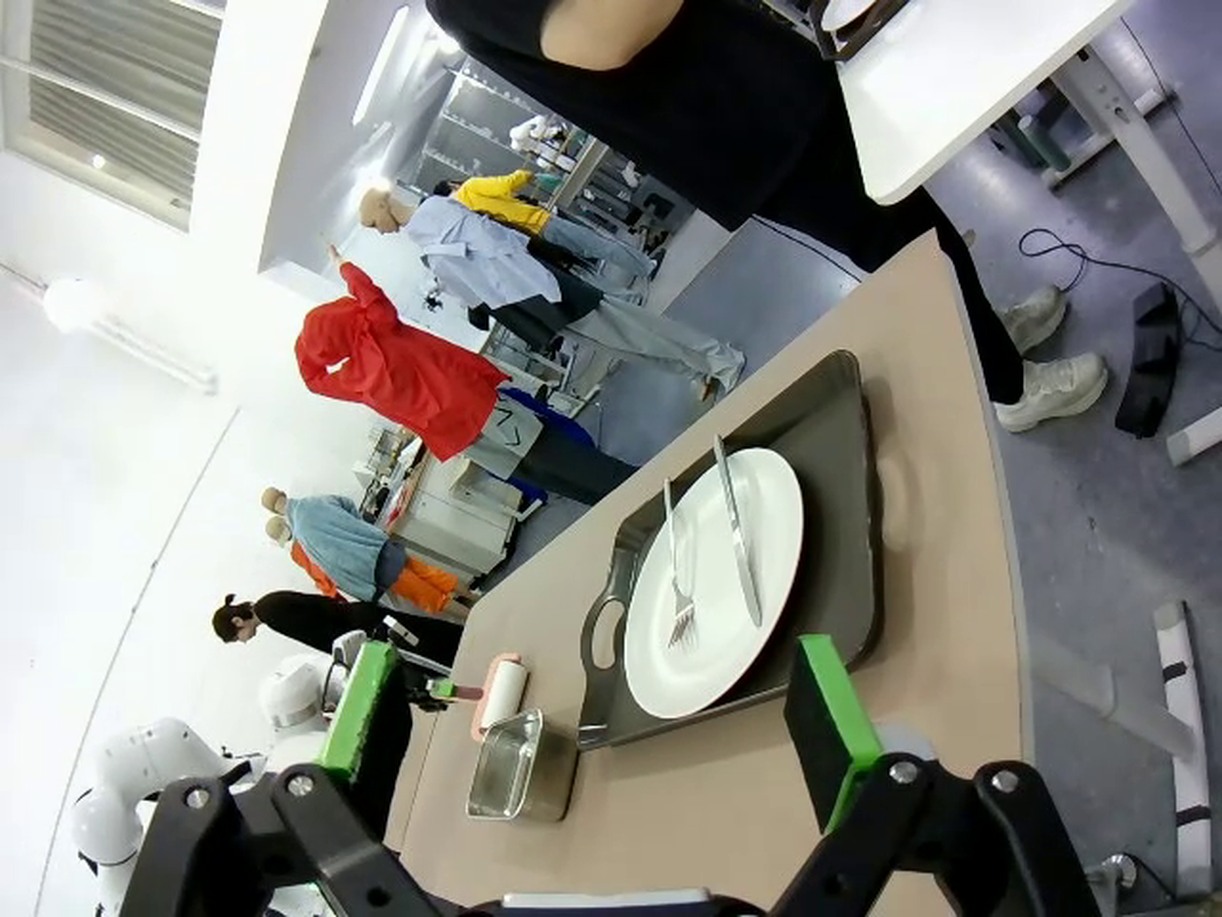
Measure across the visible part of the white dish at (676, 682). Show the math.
True size ≈ 25.2 cm
Opposite edges: (664, 717), (763, 450)
Size in the image = √((763 - 664)² + (717 - 450)²) = 285 px
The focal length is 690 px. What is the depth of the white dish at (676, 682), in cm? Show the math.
Depth = focal length × true size / size in the image = 690 × 25.2 / 285 = 61.0 cm
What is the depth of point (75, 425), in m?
3.947
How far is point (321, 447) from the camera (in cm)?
525.0
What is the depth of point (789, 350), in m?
0.706
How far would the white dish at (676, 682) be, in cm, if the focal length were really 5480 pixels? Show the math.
Depth = focal length × true size / size in the image = 5480 × 25.2 / 285 = 484.5 cm
